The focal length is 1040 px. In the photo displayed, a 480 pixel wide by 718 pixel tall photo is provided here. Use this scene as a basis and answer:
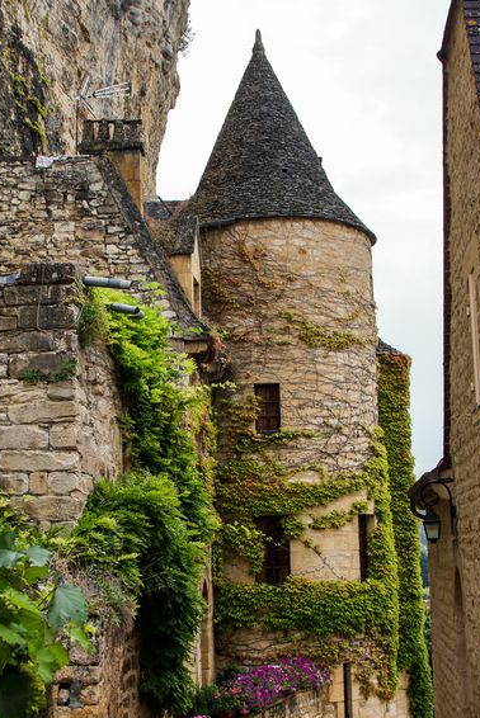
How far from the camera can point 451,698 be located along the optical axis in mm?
11003

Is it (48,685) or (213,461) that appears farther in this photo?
(213,461)

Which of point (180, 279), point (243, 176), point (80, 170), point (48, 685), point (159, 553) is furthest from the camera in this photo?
point (243, 176)

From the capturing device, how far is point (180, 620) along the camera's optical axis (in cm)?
788

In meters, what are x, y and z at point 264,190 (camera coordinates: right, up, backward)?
(0.44, 3.00, -18.51)

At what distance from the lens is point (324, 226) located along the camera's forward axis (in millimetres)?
18395

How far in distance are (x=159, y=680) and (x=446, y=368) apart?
4.71 m

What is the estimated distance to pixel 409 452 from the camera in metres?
21.3

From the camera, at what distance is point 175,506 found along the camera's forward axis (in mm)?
7760

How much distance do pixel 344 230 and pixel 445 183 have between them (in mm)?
8299

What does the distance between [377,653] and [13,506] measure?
1256cm

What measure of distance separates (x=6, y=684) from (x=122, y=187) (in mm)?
8002

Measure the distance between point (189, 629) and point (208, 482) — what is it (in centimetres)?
723

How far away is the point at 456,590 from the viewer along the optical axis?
424 inches

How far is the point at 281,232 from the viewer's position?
59.6 feet

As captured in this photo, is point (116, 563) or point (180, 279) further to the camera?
point (180, 279)

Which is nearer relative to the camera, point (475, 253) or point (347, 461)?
point (475, 253)

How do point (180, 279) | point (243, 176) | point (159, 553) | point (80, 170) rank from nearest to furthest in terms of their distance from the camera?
point (159, 553)
point (80, 170)
point (180, 279)
point (243, 176)

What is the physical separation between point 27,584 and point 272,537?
13789 mm

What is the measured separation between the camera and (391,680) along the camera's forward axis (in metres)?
17.8

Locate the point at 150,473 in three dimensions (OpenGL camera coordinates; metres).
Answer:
(-0.72, -0.92, -8.38)

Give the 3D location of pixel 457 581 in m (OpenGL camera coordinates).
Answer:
(2.19, -2.24, -10.70)

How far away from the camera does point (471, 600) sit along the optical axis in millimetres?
9319
